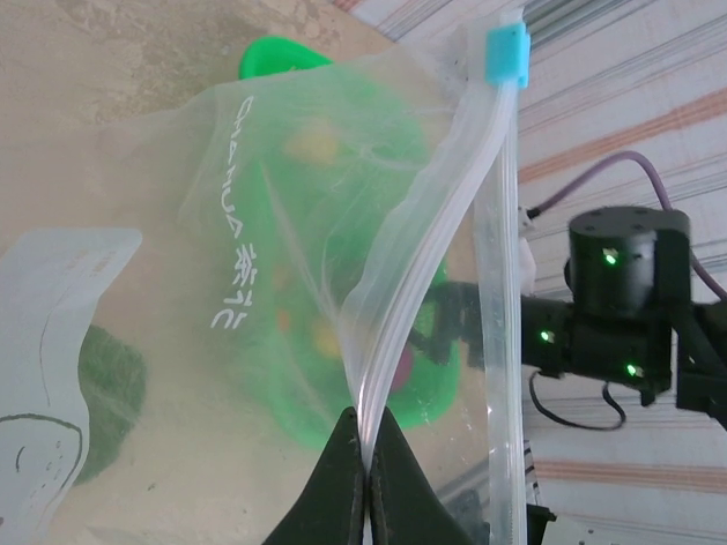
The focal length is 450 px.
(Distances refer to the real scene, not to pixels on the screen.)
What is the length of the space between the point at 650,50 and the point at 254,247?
0.702 metres

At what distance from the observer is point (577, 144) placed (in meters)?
0.768

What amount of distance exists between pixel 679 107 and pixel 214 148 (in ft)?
2.230

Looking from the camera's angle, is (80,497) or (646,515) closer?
(80,497)

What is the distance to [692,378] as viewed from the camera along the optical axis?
0.276 meters

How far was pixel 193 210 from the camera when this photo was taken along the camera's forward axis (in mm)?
398

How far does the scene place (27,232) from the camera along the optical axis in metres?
0.318

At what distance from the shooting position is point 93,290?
1.098 ft

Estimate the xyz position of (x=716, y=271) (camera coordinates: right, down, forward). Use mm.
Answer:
(506, -1, 646)

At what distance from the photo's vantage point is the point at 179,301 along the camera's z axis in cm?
37.8

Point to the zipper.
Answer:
(498, 288)

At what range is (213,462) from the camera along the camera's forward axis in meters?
0.367

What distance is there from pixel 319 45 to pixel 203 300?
0.420m

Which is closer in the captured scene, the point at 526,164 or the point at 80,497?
the point at 80,497

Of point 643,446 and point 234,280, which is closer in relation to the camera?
point 234,280

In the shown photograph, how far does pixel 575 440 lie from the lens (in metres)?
0.765

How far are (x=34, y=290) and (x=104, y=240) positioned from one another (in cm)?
6.2

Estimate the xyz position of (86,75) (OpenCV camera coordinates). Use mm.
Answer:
(-234, -166, 374)
